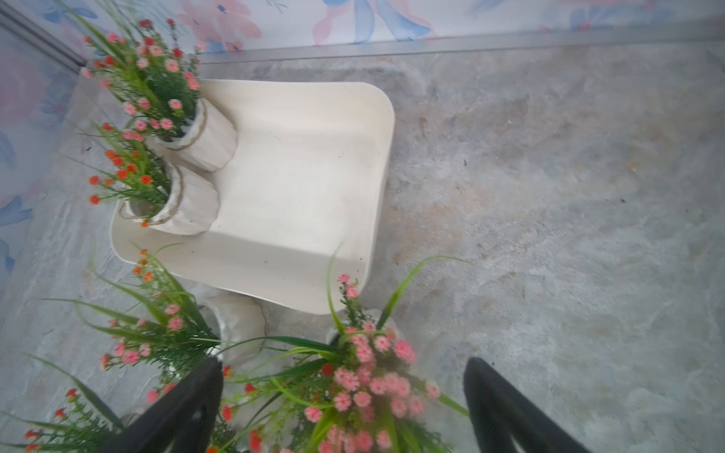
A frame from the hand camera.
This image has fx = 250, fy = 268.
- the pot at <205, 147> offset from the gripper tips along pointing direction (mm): 307
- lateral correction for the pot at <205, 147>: left
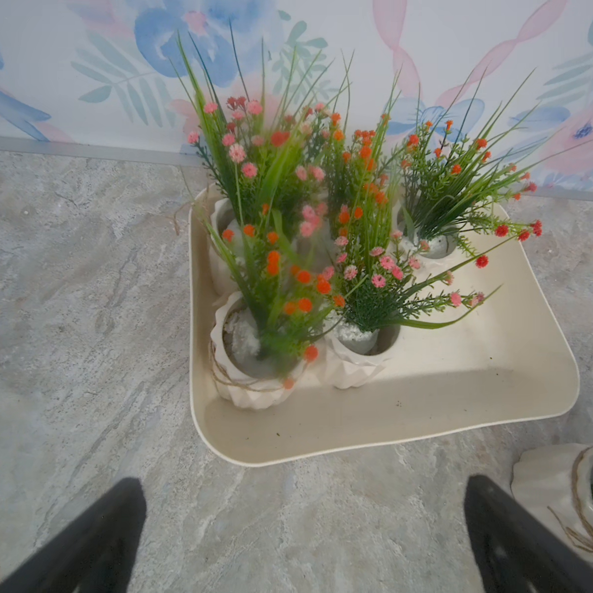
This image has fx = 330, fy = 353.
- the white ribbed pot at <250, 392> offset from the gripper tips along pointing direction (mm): 140
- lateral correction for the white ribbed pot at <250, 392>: left
